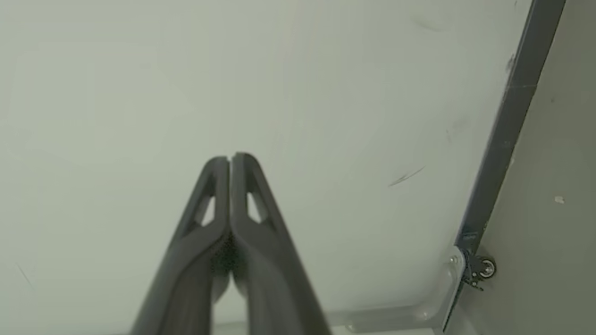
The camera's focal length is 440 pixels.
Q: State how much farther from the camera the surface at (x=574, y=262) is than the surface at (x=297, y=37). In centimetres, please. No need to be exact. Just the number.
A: 12
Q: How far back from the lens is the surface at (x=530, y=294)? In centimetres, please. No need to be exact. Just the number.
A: 78
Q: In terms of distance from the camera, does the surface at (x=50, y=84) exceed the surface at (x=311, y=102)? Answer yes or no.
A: No.
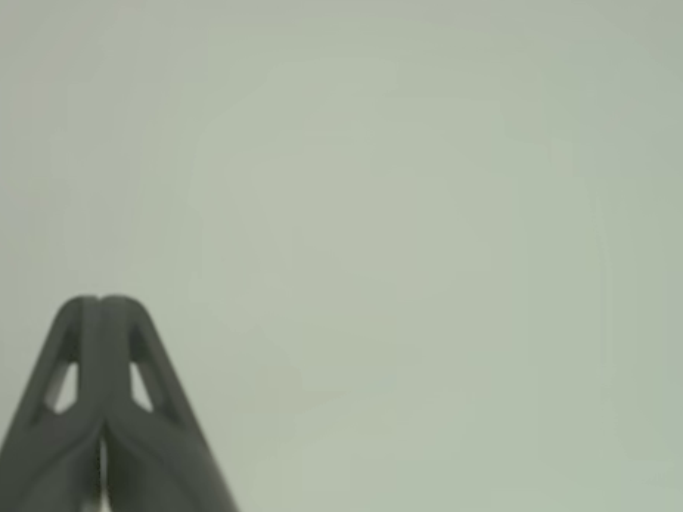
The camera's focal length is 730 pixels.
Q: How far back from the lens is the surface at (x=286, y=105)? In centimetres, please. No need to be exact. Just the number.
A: 57
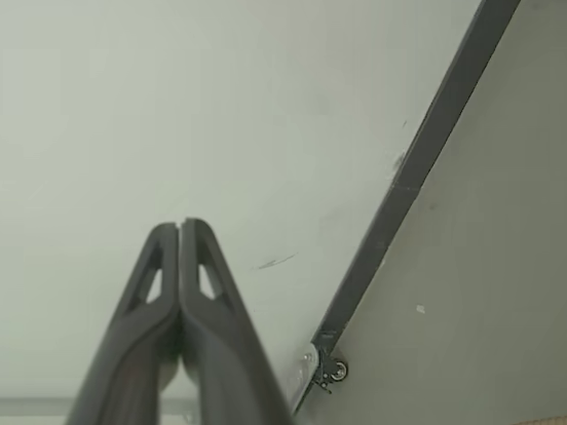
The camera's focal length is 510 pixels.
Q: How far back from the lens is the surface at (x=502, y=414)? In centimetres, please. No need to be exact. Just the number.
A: 62
